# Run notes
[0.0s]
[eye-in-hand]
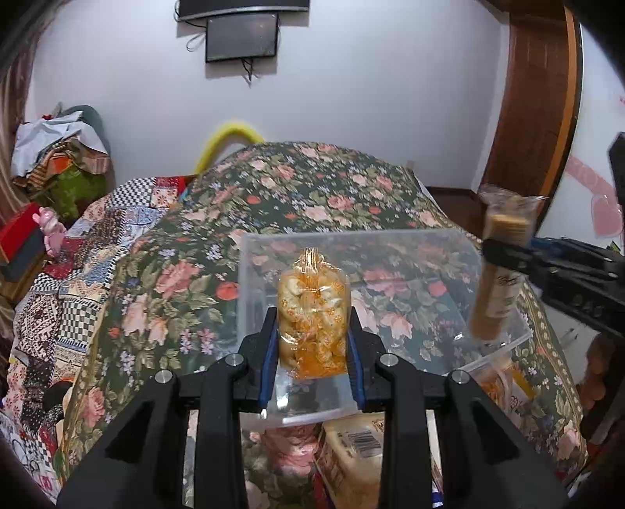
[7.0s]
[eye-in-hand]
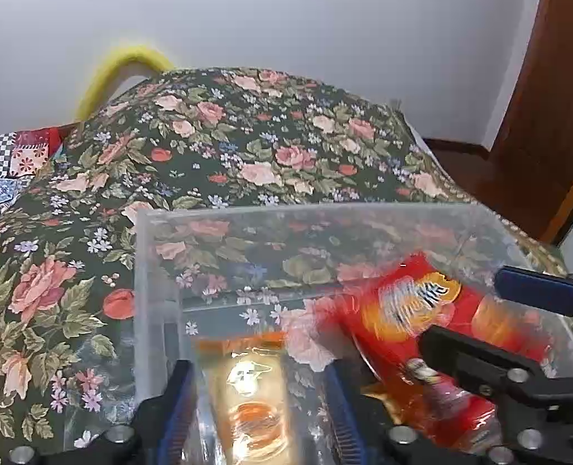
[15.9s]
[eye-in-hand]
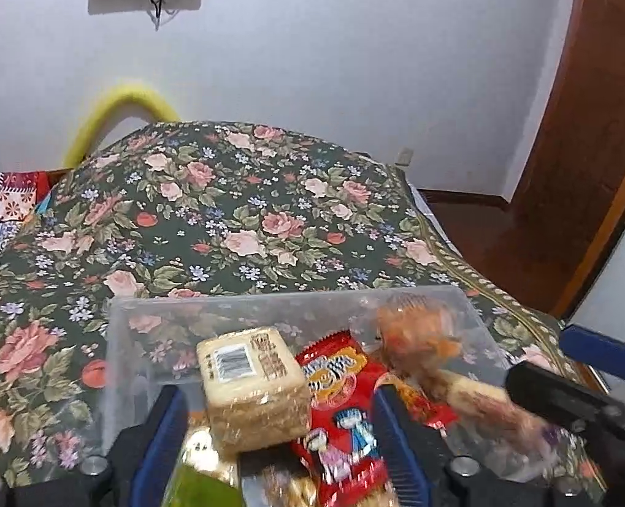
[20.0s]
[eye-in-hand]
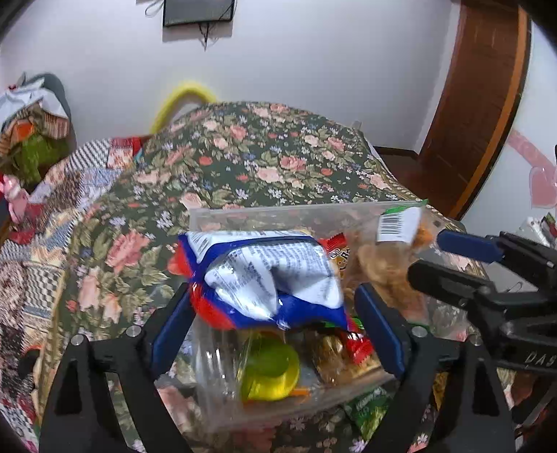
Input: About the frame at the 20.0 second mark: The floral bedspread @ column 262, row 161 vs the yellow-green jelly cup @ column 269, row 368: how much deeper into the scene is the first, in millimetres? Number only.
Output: 348
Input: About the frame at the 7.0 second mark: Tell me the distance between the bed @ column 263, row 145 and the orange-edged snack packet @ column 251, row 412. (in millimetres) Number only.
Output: 409
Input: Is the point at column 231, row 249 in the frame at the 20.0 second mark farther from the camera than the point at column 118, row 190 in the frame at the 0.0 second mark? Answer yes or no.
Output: No
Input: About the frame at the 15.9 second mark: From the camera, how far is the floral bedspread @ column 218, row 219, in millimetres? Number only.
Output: 506
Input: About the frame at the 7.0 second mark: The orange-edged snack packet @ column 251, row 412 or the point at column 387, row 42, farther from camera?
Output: point at column 387, row 42
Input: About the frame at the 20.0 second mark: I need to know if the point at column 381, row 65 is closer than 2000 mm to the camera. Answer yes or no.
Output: Yes
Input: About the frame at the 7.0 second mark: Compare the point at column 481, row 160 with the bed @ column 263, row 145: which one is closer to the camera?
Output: bed @ column 263, row 145
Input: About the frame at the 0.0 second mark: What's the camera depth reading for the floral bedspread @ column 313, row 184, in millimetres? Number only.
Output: 557
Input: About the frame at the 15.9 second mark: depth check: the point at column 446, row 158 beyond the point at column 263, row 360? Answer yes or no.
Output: Yes
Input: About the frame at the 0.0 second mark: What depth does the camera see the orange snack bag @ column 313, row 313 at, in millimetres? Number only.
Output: 101
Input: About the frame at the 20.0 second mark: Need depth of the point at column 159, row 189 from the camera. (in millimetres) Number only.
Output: 351
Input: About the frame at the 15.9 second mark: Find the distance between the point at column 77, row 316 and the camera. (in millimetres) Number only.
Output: 277
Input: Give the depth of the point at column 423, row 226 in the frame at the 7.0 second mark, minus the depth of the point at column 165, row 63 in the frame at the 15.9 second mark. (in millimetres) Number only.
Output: -982
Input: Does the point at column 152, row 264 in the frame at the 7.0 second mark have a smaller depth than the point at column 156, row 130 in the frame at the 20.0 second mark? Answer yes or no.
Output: Yes
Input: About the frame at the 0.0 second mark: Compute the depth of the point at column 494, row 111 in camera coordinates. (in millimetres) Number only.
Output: 1368
